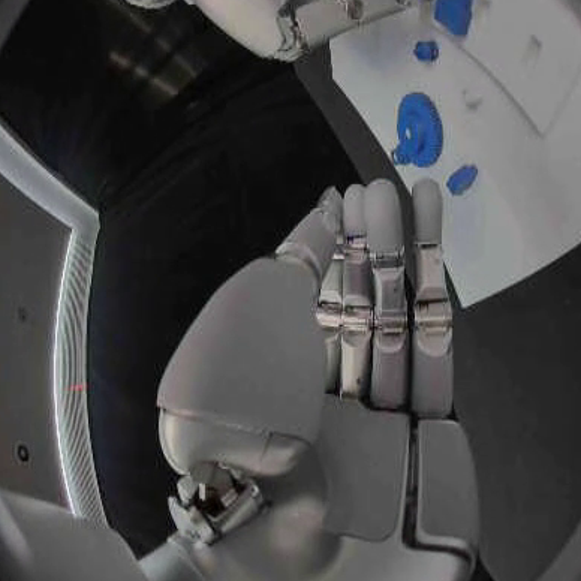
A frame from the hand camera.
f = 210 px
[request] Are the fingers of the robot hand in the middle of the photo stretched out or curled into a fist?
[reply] Open, fingers stretched out
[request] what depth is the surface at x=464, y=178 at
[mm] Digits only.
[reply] 110
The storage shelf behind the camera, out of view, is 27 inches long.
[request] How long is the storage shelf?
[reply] 27 inches
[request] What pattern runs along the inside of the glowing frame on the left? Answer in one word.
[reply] Stripes
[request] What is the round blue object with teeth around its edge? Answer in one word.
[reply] Gear
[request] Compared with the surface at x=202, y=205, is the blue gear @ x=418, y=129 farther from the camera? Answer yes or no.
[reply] no
